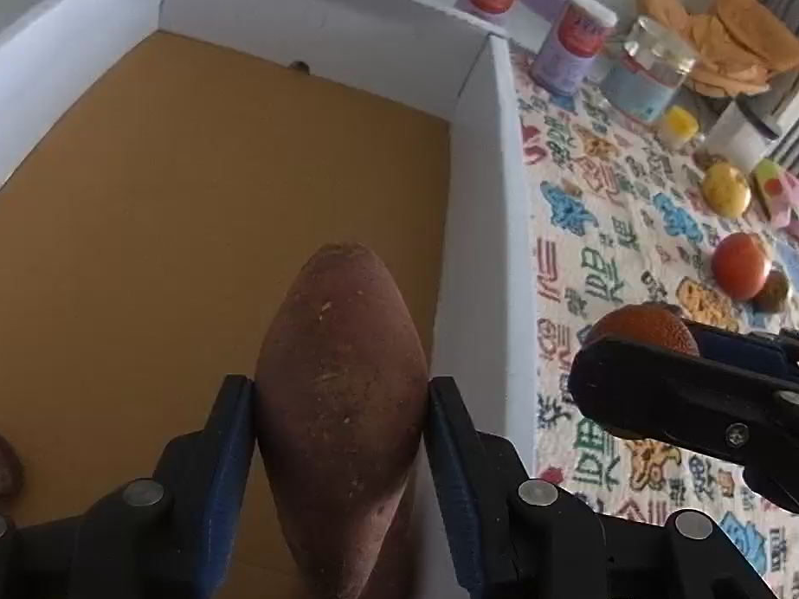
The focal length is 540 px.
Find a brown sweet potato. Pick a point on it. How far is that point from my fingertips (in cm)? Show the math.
Where the fingertips would meet: at (334, 392), depth: about 13.1 cm
Brown sweet potato: at (340, 366), depth: about 10.3 cm
Ahead = object depth - fingertip depth = 10.3 - 13.1 = -2.8 cm
Right of the fingertips: about 0.1 cm
Down from the fingertips: about -1.3 cm
Straight-line distance = sqrt(ahead^2 + right^2 + down^2) = sqrt((-2.8)^2 + 0.1^2 + (-1.3)^2) = 3.1 cm
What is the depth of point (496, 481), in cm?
8.2
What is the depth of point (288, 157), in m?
0.384
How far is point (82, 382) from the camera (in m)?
0.245
